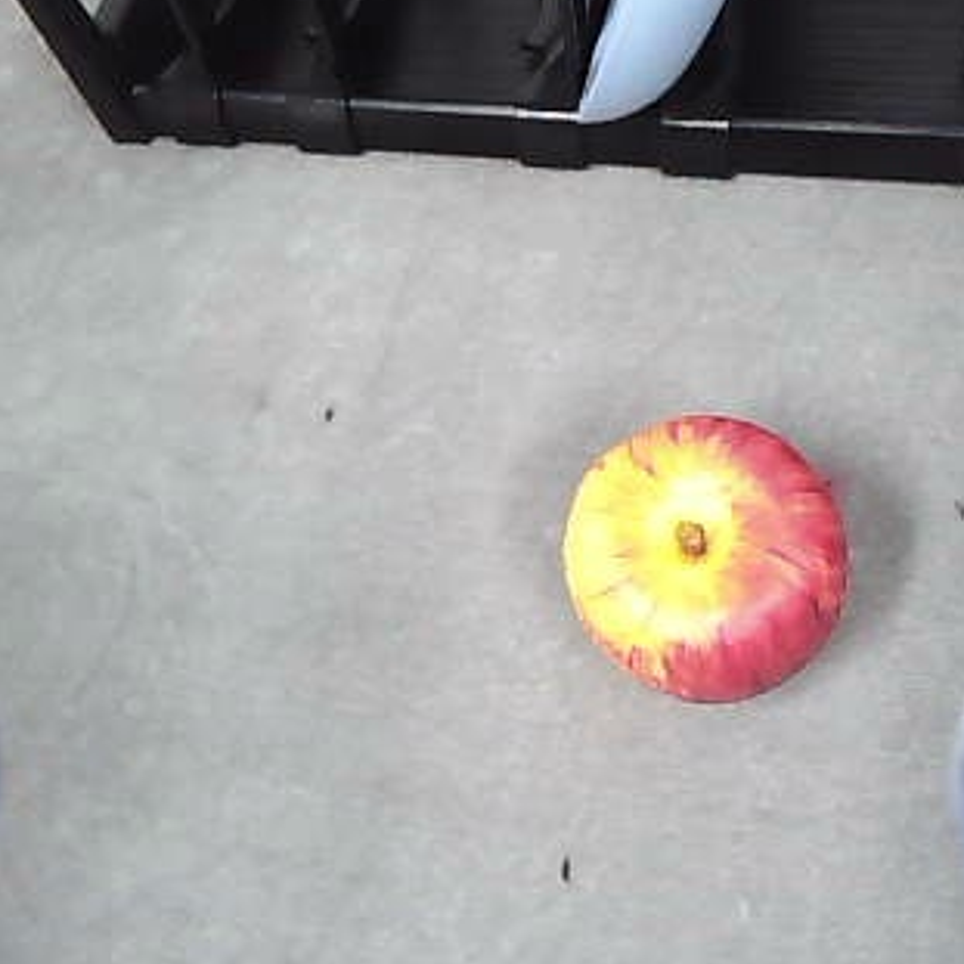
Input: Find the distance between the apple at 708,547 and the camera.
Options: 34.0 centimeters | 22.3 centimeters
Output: 34.0 centimeters
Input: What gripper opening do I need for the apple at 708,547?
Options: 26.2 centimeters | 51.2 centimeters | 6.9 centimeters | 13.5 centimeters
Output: 6.9 centimeters
